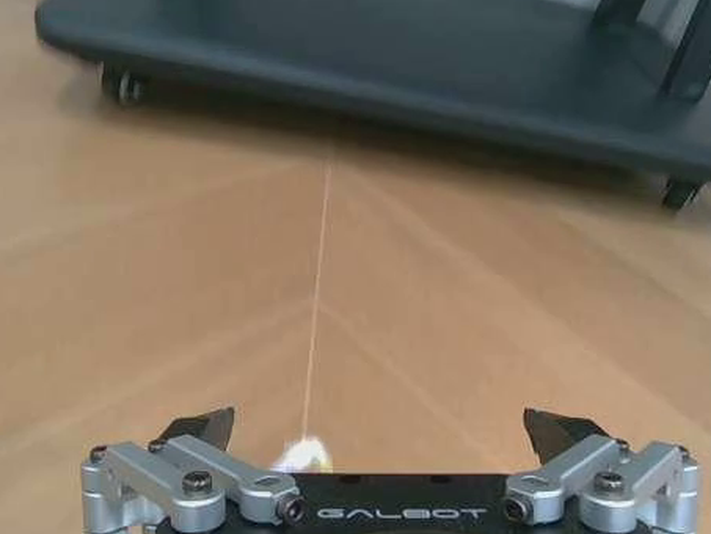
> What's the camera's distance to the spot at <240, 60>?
49.9 cm
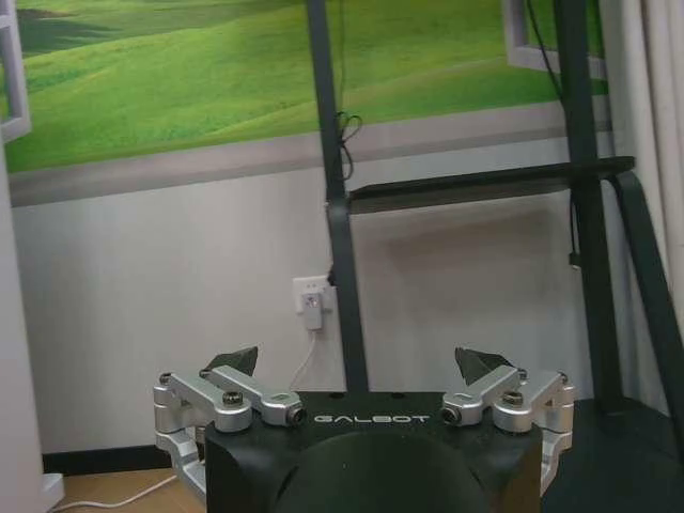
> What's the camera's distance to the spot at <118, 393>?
104.4 cm
